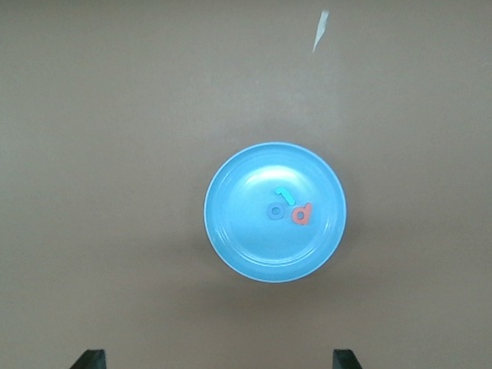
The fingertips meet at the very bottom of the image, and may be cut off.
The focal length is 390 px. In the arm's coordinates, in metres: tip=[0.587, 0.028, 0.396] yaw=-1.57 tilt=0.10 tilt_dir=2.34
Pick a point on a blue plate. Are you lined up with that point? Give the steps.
Blue plate: at (276, 208)
Where the gripper would land: (258, 212)
Gap right in the image ≈ 0.025 m
Gap up in the image ≈ 0.004 m
Image right, in the arm's axes = (cos(yaw), sin(yaw)) = (cos(-1.57), sin(-1.57)) = (0.001, -1.000)
Image up, in the arm's axes = (-sin(yaw), cos(yaw)) = (1.000, 0.001)
Move = gap right × image right + gap up × image up = 0.025 × (0.001, -1.000) + 0.004 × (1.000, 0.001) = (0.004, -0.025) m
Goal = tip + move = (0.587, 0.028) + (0.004, -0.025) = (0.591, 0.003) m
Length of the move = √(0.004² + (-0.025)²) = 0.025 m
Lined up (within 0.02 m)? 0.025 ≥ 0.02, so no
